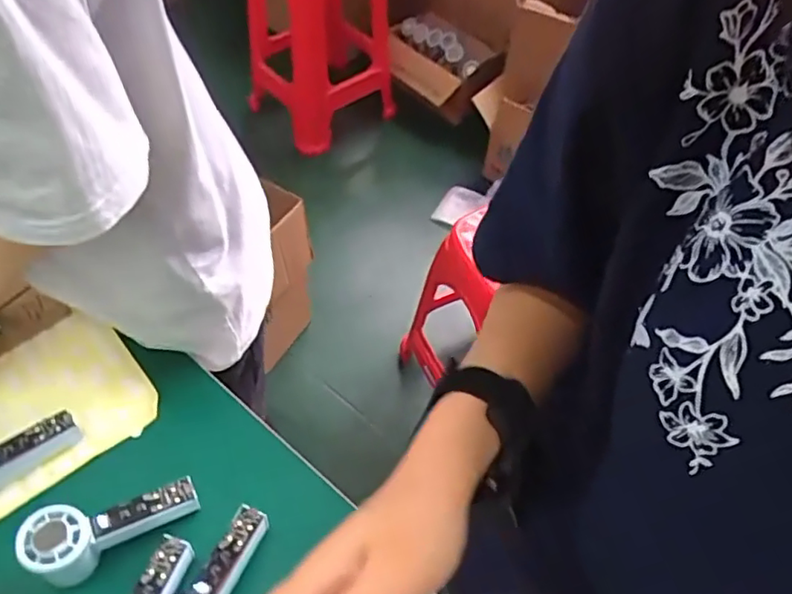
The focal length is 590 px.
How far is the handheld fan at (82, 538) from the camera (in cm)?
52.1
